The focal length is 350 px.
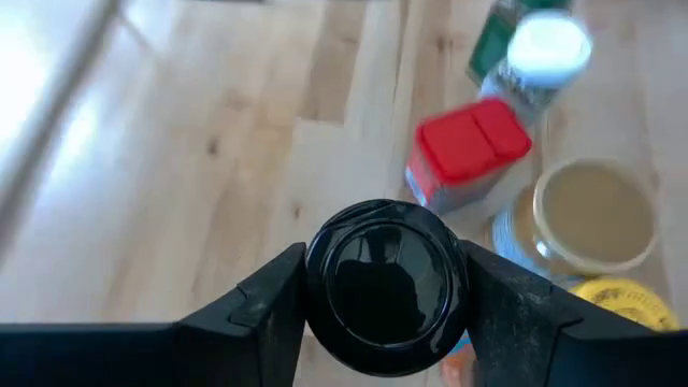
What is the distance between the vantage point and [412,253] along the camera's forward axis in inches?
3.48

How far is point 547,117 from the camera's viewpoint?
31.2cm

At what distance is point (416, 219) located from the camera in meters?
0.091

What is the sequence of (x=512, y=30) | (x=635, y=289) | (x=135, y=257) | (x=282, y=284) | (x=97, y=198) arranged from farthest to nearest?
(x=97, y=198), (x=135, y=257), (x=512, y=30), (x=635, y=289), (x=282, y=284)

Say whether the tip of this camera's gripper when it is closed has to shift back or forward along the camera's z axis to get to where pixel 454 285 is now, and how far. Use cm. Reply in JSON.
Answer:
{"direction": "back", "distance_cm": 2.3}

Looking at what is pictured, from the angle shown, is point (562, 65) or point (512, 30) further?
point (512, 30)

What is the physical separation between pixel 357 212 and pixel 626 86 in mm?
358

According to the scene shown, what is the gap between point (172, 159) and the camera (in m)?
0.315

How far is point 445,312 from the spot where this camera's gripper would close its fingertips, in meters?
0.030

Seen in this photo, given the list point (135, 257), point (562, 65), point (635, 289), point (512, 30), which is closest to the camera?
point (635, 289)

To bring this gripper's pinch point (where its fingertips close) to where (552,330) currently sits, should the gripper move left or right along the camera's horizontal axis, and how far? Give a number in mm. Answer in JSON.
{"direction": "right", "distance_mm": 25}

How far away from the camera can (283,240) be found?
28.5 centimetres

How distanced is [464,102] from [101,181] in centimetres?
33.8

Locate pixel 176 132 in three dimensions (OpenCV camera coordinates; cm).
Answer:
(-15.9, -6.0, 32.5)

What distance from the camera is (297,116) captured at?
0.324m

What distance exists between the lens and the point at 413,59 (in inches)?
13.40

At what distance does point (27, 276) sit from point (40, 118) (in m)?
0.157

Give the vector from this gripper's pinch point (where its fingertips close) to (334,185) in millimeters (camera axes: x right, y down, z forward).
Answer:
(-20, -28, 189)

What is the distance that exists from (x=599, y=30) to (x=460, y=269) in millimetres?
385

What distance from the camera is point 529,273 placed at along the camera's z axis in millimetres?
78

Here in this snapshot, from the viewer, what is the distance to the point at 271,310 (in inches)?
2.75

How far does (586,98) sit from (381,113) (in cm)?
18.9

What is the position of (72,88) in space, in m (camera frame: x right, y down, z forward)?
(-0.278, -0.109, 0.349)

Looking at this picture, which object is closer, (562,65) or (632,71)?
(562,65)

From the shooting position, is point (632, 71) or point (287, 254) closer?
point (287, 254)

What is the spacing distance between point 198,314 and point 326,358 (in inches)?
8.29

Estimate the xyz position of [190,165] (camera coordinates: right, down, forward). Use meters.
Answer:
(-0.140, -0.028, 0.312)
